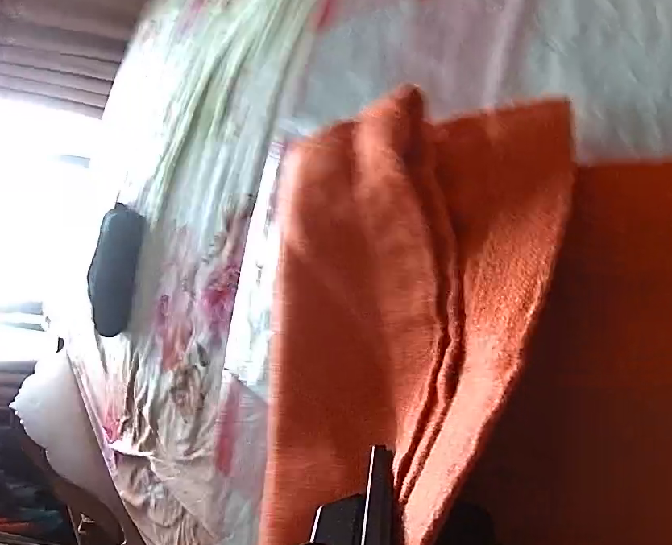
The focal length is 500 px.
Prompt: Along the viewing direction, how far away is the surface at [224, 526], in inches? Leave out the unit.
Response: 8.8

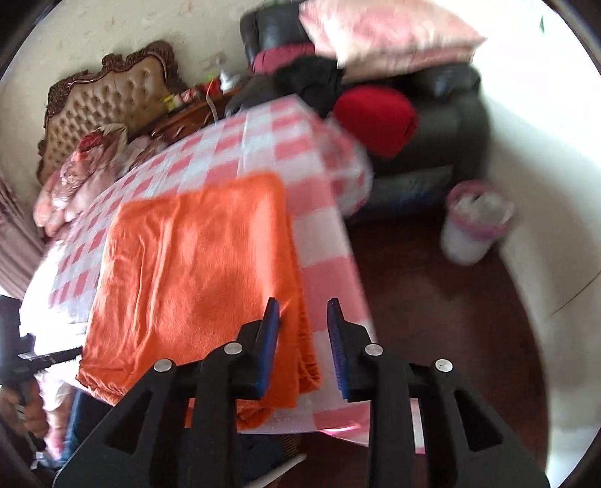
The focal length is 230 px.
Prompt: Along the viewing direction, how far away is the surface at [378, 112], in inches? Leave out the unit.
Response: 18.5

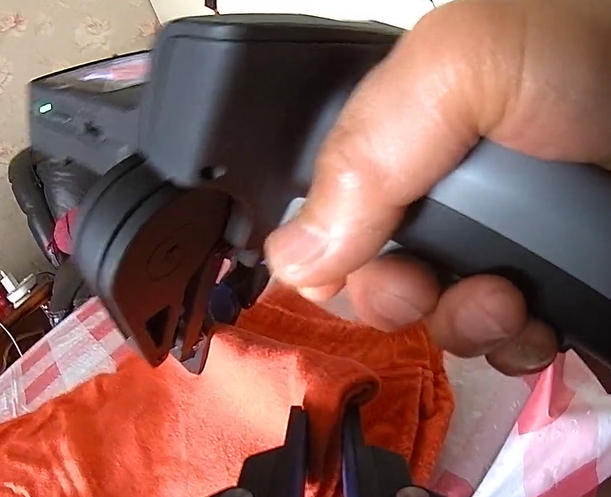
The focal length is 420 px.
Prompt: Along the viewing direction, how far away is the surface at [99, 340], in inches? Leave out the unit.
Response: 13.9

